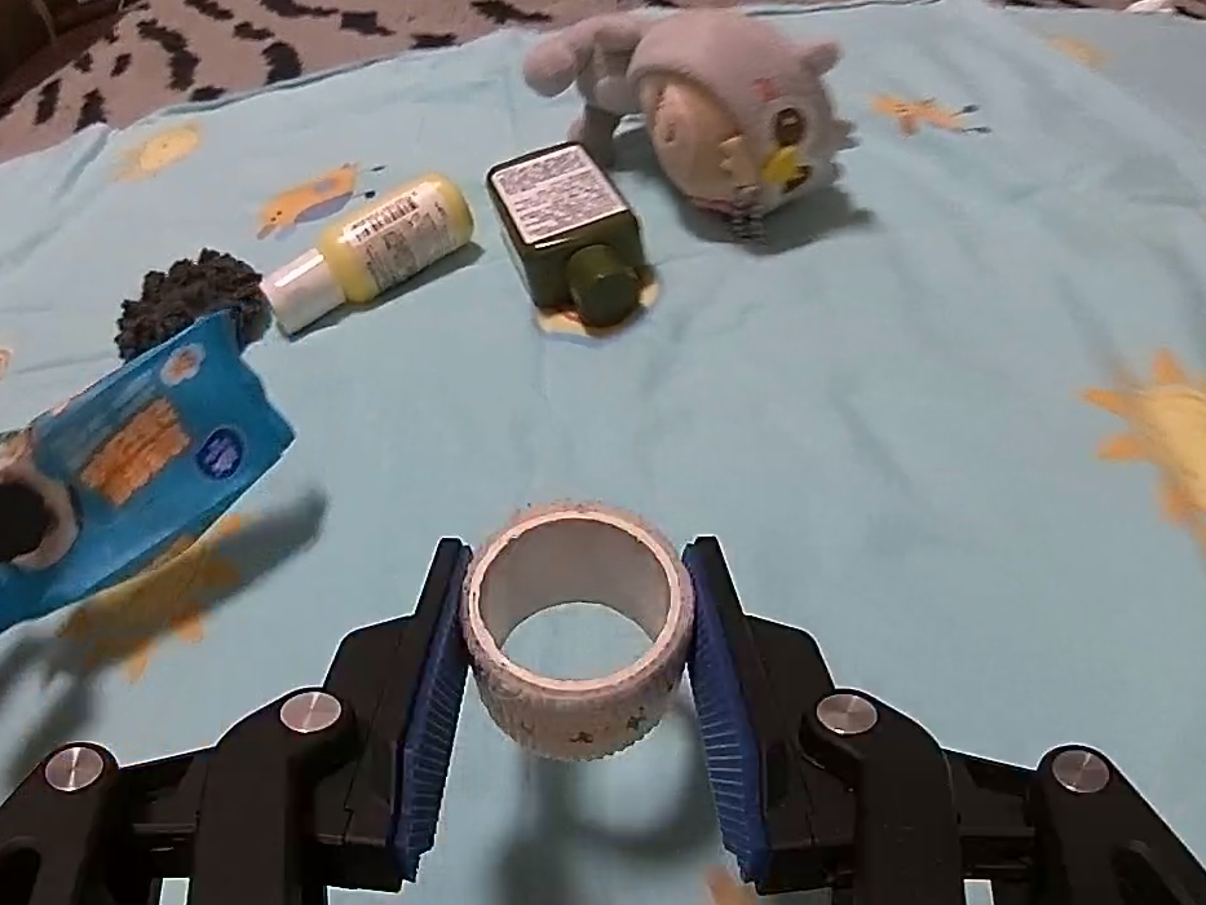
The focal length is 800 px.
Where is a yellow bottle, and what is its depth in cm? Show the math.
Location: (410, 229)
Edges: (272, 307), (463, 197)
Size in the image = √((463 - 272)² + (307 - 197)²) = 220 px
Physical size ≈ 8.1 cm
Depth = focal length · physical size / size in the image = 800 · 8.1 / 220 = 29.5 cm
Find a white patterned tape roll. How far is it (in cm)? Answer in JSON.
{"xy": [568, 550], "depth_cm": 12.0}
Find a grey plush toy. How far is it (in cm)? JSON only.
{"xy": [733, 101], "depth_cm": 23.9}
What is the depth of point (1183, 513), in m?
0.147
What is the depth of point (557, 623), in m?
0.170
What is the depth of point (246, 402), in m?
0.186
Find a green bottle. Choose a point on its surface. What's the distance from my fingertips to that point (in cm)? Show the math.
Where the fingertips would meet: pixel (574, 591), depth ≈ 12.9 cm
Green bottle: pixel (574, 234), depth ≈ 25.2 cm
Forward = object depth - fingertip depth = 25.2 - 12.9 = 12.3 cm
Right of the fingertips ≈ 0.1 cm
Down from the fingertips ≈ -8.1 cm
Distance = √(forward² + right² + down²) = √(12.3² + 0.1² + (-8.1)²) = 14.7 cm
